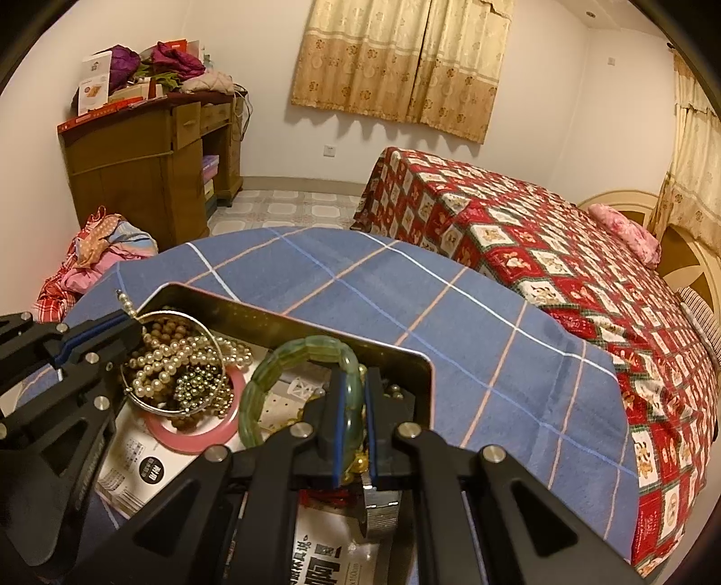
<question>Where along the depth axis is the surface at (417, 202), counting from the camera? (Unit: cm)</question>
<answer>77.1 cm</answer>
<question>Camera distance of the surface at (430, 320)? (Unit: cm)</question>
<answer>25.5 cm</answer>
<question>Which one is farther, camera-wise: the surface at (468, 277) or the surface at (228, 110)?</question>
<answer>the surface at (228, 110)</answer>
<question>Can you tell how far the surface at (577, 306) is from the camera? (Unit: cm)</question>
<answer>31.6 cm</answer>
<question>Give me the range from the camera to the surface at (484, 170). (Unit: cm)</question>
<answer>116.3 cm</answer>
<question>What's the distance to the surface at (295, 460) from the camera position? (Unit: cm)</question>
<answer>6.9 cm</answer>
